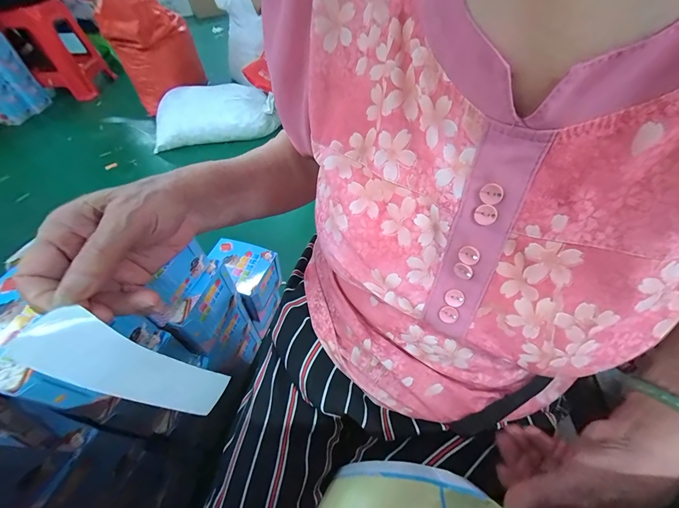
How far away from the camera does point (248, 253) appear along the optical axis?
0.771 meters

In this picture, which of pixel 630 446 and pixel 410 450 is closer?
pixel 630 446

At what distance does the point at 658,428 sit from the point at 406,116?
0.283m

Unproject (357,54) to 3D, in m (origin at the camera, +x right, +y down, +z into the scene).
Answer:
(0.012, -0.136, 0.200)

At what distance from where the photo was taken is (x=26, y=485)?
0.342 meters

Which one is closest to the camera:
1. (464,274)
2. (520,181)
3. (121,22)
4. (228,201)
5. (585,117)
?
(585,117)

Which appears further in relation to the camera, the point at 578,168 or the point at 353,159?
the point at 353,159

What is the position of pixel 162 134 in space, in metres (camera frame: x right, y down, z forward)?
(-0.908, -0.615, 1.515)

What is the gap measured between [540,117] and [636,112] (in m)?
0.039

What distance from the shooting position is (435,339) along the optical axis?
0.781ft

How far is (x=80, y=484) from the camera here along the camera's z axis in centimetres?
40.5

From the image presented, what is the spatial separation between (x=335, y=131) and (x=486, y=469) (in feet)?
1.081

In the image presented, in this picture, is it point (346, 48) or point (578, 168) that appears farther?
point (346, 48)

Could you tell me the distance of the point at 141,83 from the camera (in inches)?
61.97

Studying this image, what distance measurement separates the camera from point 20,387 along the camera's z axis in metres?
0.321

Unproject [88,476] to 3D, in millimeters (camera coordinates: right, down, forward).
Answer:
(-353, 313, 415)

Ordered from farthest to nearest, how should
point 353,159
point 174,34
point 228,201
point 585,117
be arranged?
point 174,34 → point 228,201 → point 353,159 → point 585,117

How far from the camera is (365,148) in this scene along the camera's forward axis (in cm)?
21.5

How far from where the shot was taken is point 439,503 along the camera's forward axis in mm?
257

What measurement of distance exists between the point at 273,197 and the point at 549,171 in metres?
0.248

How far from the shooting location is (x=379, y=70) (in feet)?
0.627

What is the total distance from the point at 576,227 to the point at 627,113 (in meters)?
0.059

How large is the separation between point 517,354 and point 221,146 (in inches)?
64.52
